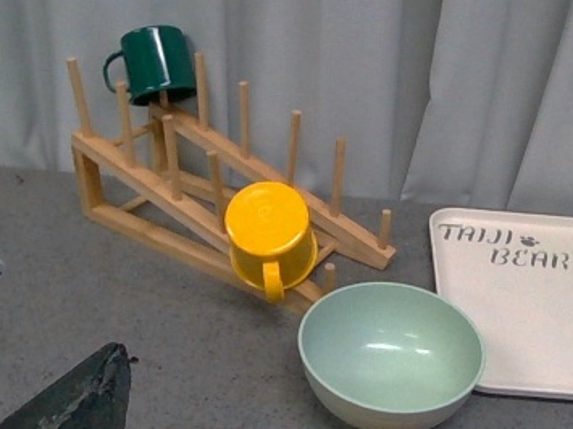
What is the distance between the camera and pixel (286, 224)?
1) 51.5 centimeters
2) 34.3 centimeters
1
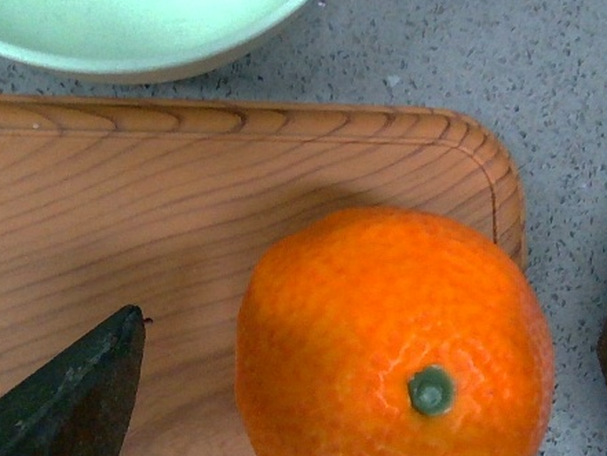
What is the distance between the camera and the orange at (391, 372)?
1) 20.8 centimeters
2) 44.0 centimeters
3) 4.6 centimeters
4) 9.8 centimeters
4
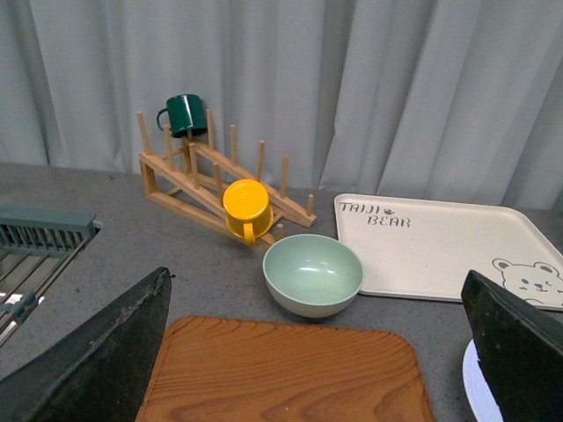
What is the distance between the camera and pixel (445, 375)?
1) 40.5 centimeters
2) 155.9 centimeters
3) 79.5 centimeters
1
